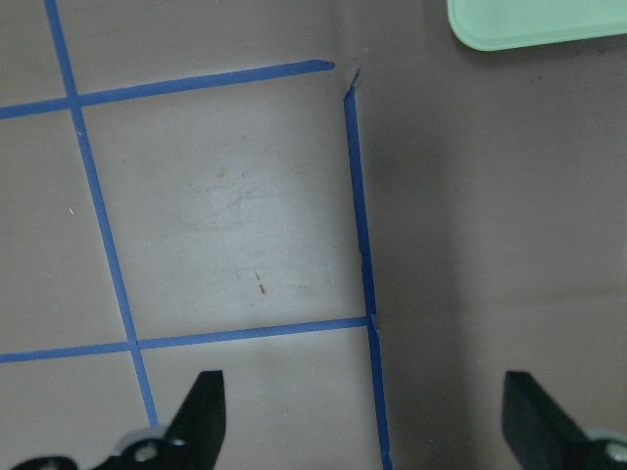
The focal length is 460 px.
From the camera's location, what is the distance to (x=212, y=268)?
0.441 metres

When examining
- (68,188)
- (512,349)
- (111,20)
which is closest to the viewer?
(111,20)

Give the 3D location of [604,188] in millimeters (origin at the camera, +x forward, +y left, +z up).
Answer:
(410, -255, 42)

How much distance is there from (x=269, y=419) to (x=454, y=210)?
0.287m

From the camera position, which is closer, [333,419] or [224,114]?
[224,114]

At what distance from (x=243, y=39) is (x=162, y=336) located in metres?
0.294

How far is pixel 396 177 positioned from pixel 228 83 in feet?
0.553

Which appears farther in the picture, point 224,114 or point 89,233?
point 89,233

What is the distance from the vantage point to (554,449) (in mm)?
107

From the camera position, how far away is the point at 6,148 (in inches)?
16.40

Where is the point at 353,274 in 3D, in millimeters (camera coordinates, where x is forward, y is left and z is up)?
(438, -30, -38)

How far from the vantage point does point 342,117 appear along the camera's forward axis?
40.1cm

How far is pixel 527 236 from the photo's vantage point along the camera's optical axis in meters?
0.424

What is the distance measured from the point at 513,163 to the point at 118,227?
1.210ft

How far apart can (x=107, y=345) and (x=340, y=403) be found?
0.247 m

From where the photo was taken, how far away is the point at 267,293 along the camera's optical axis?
1.462 ft

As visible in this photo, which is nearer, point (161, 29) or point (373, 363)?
point (161, 29)

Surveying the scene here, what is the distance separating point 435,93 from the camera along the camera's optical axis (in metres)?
0.394

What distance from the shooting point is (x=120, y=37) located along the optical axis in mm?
389

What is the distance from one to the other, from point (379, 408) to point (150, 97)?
37.5 centimetres

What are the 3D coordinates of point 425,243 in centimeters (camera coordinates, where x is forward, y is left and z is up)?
(42.8, -9.7, -0.8)

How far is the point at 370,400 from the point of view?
1.552 ft

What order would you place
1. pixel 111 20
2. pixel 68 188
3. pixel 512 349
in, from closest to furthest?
pixel 111 20, pixel 68 188, pixel 512 349
